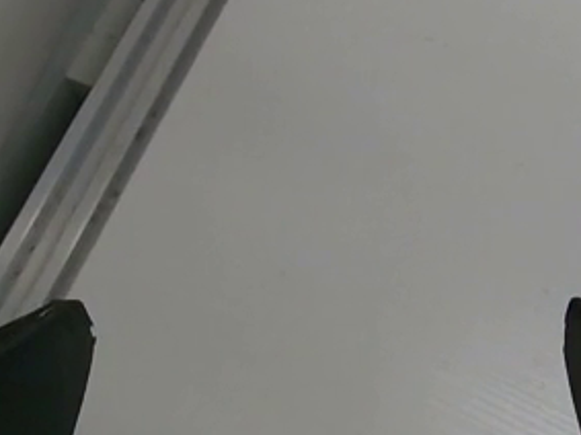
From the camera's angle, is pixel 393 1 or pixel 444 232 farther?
pixel 393 1

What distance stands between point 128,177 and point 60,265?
63 millimetres

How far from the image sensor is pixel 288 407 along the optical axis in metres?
0.436

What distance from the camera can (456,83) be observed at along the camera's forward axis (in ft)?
1.620

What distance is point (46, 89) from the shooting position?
54.9 cm

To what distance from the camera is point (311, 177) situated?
0.474 metres

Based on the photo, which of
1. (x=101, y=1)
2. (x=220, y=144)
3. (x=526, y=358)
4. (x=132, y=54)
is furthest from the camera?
(x=101, y=1)

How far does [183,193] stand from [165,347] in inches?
3.49

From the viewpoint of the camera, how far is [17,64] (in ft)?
1.655

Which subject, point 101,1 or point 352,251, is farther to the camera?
point 101,1

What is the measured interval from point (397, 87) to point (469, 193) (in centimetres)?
8.0

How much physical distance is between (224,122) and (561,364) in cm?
24.1

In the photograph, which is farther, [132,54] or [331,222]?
[132,54]

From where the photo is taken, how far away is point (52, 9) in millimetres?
522

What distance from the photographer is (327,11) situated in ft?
1.661

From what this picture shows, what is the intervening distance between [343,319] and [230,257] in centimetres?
7.3

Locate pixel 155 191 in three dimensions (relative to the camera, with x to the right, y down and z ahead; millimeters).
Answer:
(-77, -15, 469)

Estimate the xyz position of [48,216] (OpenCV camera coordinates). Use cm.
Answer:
(-14.3, -0.1, 48.8)

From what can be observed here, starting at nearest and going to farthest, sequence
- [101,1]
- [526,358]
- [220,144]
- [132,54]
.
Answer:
[526,358], [220,144], [132,54], [101,1]

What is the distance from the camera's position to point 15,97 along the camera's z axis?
20.64 inches

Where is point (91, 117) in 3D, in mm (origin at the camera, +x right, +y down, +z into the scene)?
(-121, -61, 504)

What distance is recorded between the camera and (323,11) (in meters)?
0.506

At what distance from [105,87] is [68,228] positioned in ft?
0.313
